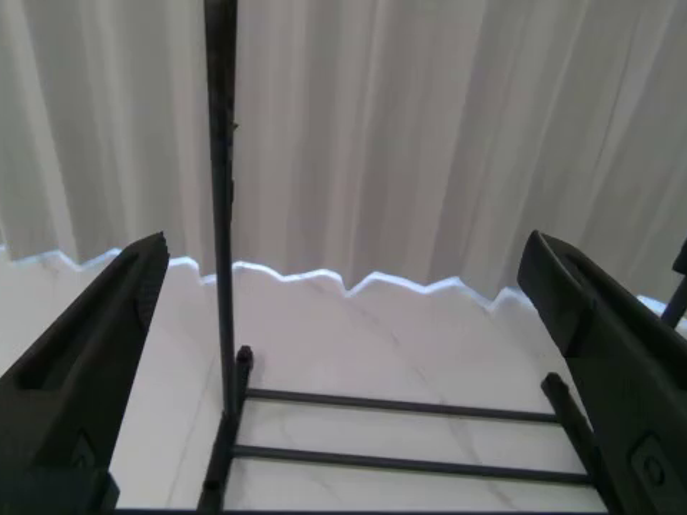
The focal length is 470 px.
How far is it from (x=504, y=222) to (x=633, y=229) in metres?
0.375

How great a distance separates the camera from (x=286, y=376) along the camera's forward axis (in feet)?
3.387

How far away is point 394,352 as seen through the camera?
3.759 ft

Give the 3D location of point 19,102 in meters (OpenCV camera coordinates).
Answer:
(-0.821, -0.395, 1.108)

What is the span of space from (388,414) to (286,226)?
0.590m

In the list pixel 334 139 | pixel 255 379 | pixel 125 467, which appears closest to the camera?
pixel 125 467

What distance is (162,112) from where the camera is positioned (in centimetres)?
116.7

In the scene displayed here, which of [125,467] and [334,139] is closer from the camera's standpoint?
[125,467]

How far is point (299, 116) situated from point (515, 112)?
1.749 feet

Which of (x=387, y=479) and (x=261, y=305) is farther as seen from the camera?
(x=261, y=305)

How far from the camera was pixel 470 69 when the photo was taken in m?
1.126

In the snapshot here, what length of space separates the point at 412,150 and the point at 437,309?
0.439m

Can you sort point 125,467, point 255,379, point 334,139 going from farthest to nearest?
point 334,139, point 255,379, point 125,467

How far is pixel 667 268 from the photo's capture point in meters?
1.401

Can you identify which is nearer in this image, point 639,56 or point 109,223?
point 639,56

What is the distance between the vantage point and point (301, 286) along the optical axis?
1.329 m

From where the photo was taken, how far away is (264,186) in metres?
1.267

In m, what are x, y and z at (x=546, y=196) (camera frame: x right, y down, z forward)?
(0.541, -0.163, 1.288)

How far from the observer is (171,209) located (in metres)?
1.308

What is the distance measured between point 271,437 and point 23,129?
100.6 cm

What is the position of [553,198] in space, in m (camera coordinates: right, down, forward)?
(0.560, -0.159, 1.289)

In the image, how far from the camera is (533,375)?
1.139 meters

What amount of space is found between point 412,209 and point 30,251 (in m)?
1.106
